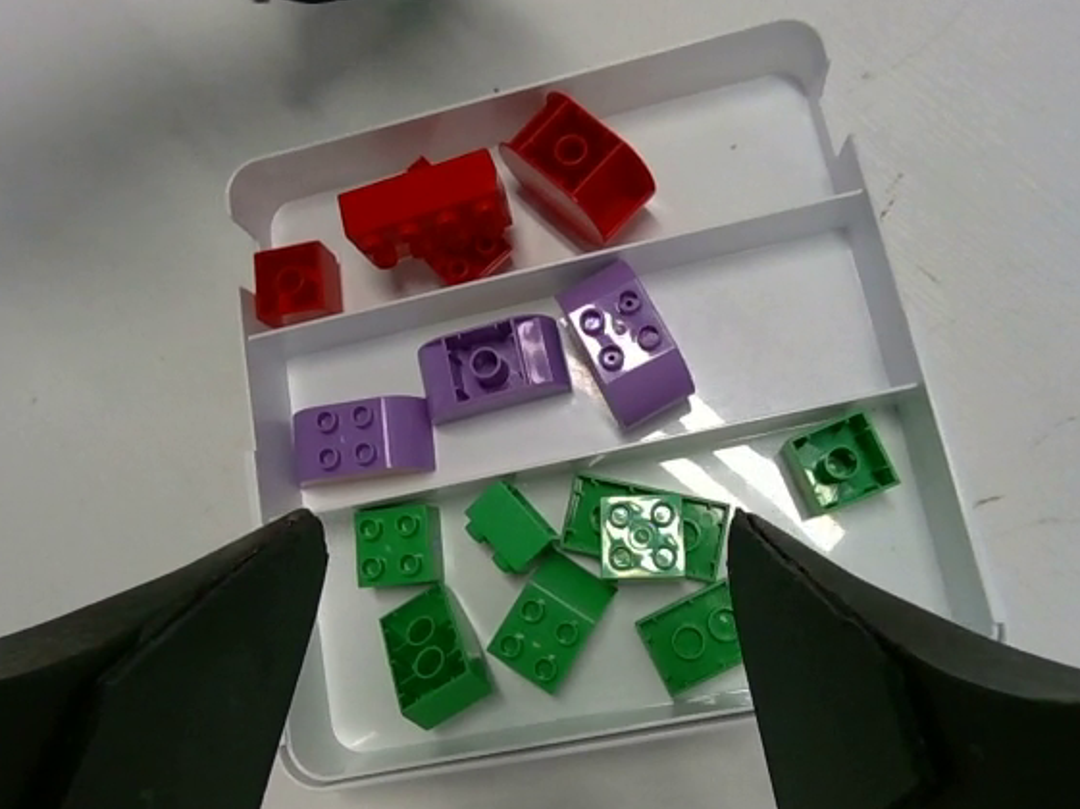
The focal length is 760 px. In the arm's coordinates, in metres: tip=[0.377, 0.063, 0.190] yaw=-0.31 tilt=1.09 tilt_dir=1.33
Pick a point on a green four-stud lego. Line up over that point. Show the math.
Green four-stud lego: pixel (553, 617)
Going straight down, the gripper lands at: (593, 564)
Gap right in the image ≈ -0.015 m
Gap up in the image ≈ -0.022 m
Image right, in the arm's axes = (cos(yaw), sin(yaw)) = (cos(-0.31), sin(-0.31)) = (0.952, -0.305)
Image up, in the arm's axes = (-sin(yaw), cos(yaw)) = (0.305, 0.952)
Move = gap right × image right + gap up × image up = -0.015 × (0.952, -0.305) + (-0.022) × (0.305, 0.952) = (-0.021, -0.016) m
Goal = tip + move = (0.377, 0.063) + (-0.021, -0.016) = (0.356, 0.047) m
Distance to move = √((-0.021)² + (-0.016)²) = 0.026 m
Lined up before the move (within 0.02 m)? 0.026 ≥ 0.02, so no
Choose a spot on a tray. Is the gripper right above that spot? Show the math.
Tray: pixel (755, 251)
Going straight down, the gripper lands at: (593, 564)
Gap right in the image ≈ 0.071 m
Gap up in the image ≈ 0.134 m
Image right, in the arm's axes = (cos(yaw), sin(yaw)) = (cos(-0.31), sin(-0.31)) = (0.952, -0.305)
Image up, in the arm's axes = (-sin(yaw), cos(yaw)) = (0.305, 0.952)
Move = gap right × image right + gap up × image up = 0.071 × (0.952, -0.305) + 0.134 × (0.305, 0.952) = (0.108, 0.106) m
Goal = tip + move = (0.377, 0.063) + (0.108, 0.106) = (0.485, 0.169) m
Distance to move = √(0.108² + 0.106²) = 0.151 m
Lined up (within 0.02 m)? 0.151 ≥ 0.02, so no
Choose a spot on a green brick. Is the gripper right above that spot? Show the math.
Green brick: pixel (395, 536)
Going straight down, the gripper lands at: (593, 564)
Gap right in the image ≈ -0.080 m
Gap up in the image ≈ 0.011 m
Image right, in the arm's axes = (cos(yaw), sin(yaw)) = (cos(-0.31), sin(-0.31)) = (0.952, -0.305)
Image up, in the arm's axes = (-sin(yaw), cos(yaw)) = (0.305, 0.952)
Move = gap right × image right + gap up × image up = -0.080 × (0.952, -0.305) + 0.011 × (0.305, 0.952) = (-0.073, 0.035) m
Goal = tip + move = (0.377, 0.063) + (-0.073, 0.035) = (0.304, 0.098) m
Distance to move = √((-0.073)² + 0.035²) = 0.081 m
Lined up (within 0.02 m)? 0.081 ≥ 0.02, so no
